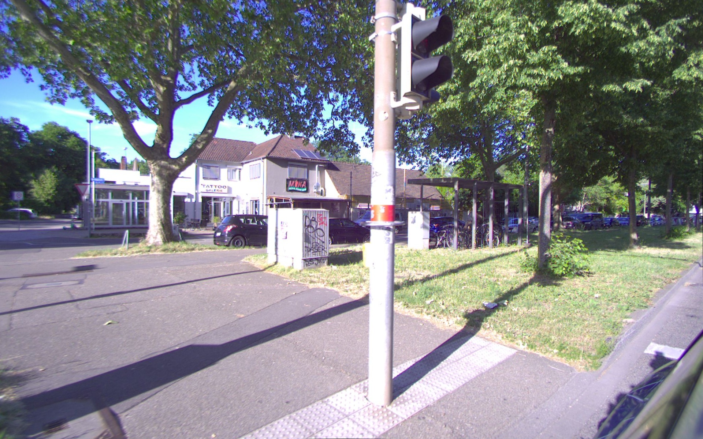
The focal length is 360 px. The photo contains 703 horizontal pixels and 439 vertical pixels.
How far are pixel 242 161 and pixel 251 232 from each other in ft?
79.4

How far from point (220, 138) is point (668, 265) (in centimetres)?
4145

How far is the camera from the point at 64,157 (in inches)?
2576

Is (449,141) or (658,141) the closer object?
(658,141)

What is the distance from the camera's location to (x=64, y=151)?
220 feet

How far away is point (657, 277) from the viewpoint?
26.0ft

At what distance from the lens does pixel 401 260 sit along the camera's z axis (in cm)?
1003

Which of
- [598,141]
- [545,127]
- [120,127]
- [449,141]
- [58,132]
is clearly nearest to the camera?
[545,127]

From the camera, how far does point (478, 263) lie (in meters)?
9.80

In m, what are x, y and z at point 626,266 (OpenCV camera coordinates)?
(6.87, 1.21, 8.93)

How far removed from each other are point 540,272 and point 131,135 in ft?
42.4

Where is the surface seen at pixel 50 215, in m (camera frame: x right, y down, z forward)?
(-46.56, 0.02, 57.17)

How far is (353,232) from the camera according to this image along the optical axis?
60.0ft

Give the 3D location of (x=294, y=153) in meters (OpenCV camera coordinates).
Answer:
(-5.13, -5.93, 35.96)

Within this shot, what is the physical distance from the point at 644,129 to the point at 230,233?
636 inches

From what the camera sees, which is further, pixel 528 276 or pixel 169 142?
pixel 169 142

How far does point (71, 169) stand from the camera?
68.3m

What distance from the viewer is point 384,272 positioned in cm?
833

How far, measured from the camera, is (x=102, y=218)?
111 ft

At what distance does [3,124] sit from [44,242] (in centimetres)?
5291

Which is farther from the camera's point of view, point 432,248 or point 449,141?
point 449,141

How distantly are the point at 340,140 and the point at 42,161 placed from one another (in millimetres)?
72028

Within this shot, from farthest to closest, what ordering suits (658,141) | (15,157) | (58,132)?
(58,132), (15,157), (658,141)
